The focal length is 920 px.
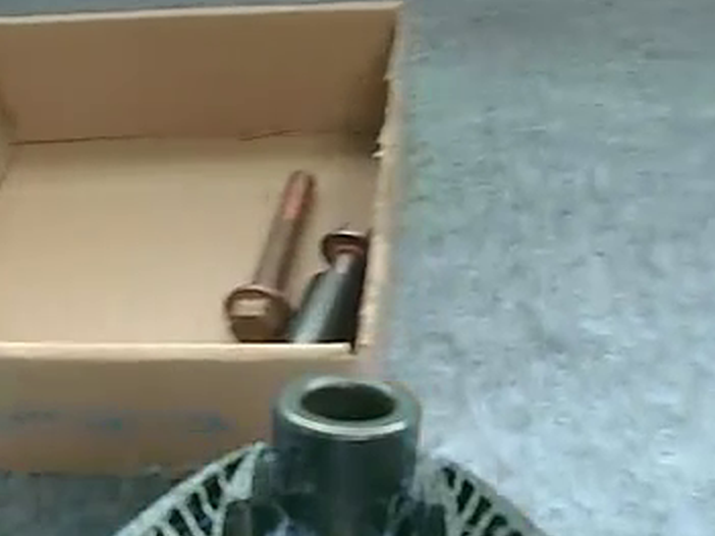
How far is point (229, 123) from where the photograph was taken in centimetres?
35.6

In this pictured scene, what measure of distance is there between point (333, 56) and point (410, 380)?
130mm

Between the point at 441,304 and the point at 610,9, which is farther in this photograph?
the point at 610,9

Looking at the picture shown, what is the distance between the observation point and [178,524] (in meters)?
0.108

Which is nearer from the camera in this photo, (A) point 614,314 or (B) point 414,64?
(A) point 614,314

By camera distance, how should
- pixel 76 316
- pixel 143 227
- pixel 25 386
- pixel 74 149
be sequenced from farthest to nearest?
pixel 74 149 → pixel 143 227 → pixel 76 316 → pixel 25 386

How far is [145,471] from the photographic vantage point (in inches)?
10.08

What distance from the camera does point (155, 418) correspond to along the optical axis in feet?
0.774

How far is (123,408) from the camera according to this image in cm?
23.3

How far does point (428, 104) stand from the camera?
360 millimetres

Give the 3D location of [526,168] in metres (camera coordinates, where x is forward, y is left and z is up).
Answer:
(0.327, -0.060, 0.036)

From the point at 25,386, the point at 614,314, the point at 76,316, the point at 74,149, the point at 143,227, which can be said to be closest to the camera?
the point at 25,386

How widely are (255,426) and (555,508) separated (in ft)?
0.264

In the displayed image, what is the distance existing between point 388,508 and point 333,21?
0.244m

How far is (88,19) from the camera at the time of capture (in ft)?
1.088

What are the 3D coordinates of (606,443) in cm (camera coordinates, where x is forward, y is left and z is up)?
(24.5, -6.7, -4.7)

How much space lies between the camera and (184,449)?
0.810 ft

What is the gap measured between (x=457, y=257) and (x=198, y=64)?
0.399ft

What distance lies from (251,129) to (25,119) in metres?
0.086

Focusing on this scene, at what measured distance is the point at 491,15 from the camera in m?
0.396

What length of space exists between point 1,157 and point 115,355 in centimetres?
16.6

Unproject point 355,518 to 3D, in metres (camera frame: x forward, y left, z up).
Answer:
(0.108, 0.000, -0.030)

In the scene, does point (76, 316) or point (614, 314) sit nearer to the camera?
point (614, 314)
